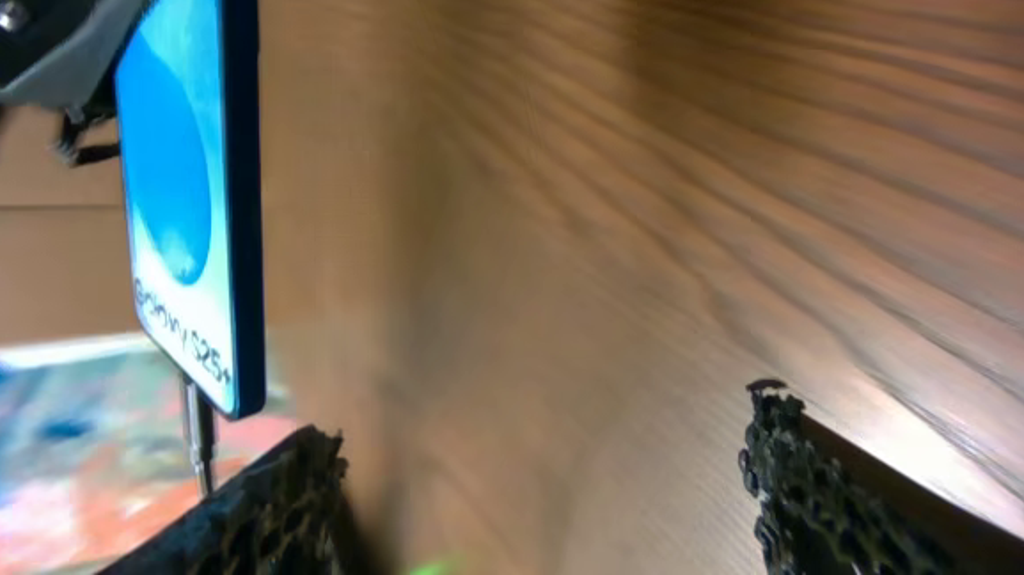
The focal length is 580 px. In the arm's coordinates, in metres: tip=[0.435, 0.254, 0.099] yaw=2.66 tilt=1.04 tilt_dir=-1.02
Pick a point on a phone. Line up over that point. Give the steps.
Phone: at (187, 77)
Where the gripper would land: (842, 390)
Gap right in the picture ~ -0.058 m
Gap up in the picture ~ 0.071 m
Picture right, in the arm's axes = (cos(yaw), sin(yaw)) = (cos(2.66), sin(2.66)) = (-0.886, 0.463)
Picture up, in the arm's axes = (-sin(yaw), cos(yaw)) = (-0.463, -0.886)
Move = gap right * picture right + gap up * picture up = -0.058 * (-0.886, 0.463) + 0.071 * (-0.463, -0.886) = (0.019, -0.090) m
New position = tip + move = (0.435, 0.254) + (0.019, -0.090) = (0.454, 0.164) m
Distance to move = sqrt(0.019**2 + (-0.090)**2) = 0.092 m
Lined up before the move (within 0.02 m)? 0.092 >= 0.02, so no
